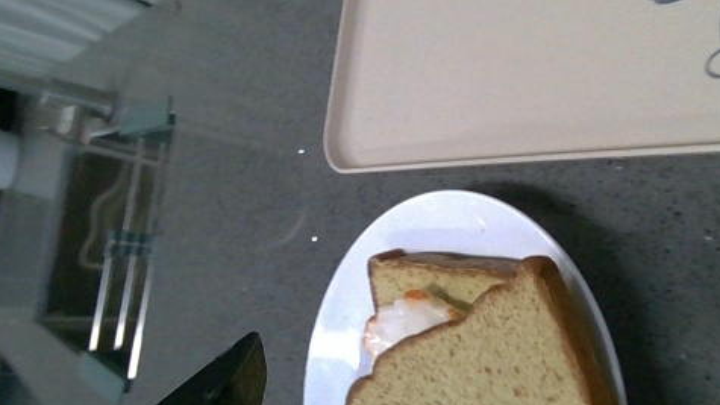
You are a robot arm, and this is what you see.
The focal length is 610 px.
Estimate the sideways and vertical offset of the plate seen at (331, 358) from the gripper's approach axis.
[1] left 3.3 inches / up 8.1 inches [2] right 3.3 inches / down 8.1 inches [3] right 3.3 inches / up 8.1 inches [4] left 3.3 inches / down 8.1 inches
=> 4
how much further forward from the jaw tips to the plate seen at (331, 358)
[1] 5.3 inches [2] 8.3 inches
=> 2
